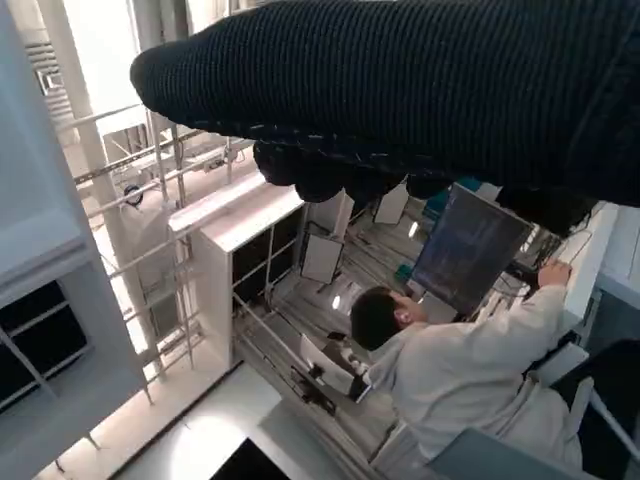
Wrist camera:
Pixel (462, 127) appears at a camera distance of 6.1 cm.
Pixel (207, 81) appears at a camera distance of 7.7 cm.
Pixel (604, 30) appears at a camera distance of 5.0 cm.
Pixel (386, 120) appears at a camera distance of 6.6 cm.
Pixel (399, 28) appears at a camera distance of 6.1 cm.
